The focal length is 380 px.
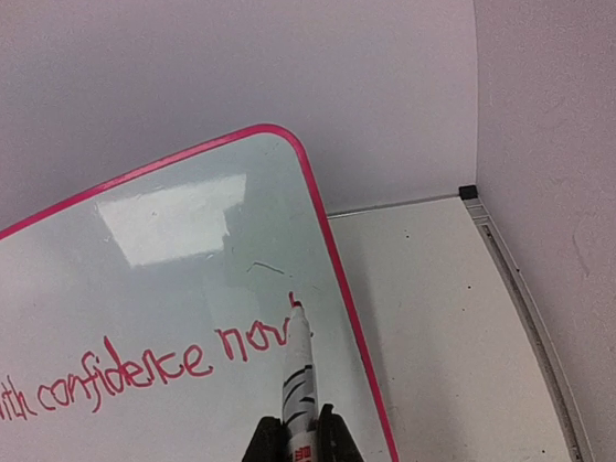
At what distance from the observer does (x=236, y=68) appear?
0.500 metres

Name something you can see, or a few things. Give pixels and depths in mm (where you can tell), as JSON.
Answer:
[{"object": "white marker", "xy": [299, 361], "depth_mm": 114}, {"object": "whiteboard", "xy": [176, 218]}]

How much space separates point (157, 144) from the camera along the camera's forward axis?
0.574m

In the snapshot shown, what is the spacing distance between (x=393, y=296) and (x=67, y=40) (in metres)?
0.604

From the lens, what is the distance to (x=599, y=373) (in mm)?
268

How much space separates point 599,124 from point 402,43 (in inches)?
11.99

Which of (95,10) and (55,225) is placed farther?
(95,10)

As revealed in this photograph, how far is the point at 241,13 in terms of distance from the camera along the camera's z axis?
1.477 feet

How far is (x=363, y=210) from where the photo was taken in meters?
0.641

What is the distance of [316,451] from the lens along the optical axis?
73 mm

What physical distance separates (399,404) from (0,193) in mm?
839

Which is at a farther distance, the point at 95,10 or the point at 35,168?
the point at 35,168

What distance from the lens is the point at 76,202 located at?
0.212 metres

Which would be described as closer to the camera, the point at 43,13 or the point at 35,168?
the point at 43,13

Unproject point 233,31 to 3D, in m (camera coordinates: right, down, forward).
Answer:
(-0.100, -0.273, 0.465)

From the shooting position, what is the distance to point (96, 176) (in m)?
0.609

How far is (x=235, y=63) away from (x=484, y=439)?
0.545m

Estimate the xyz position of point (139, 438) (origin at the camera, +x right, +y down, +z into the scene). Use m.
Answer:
(-0.119, 0.147, 0.224)
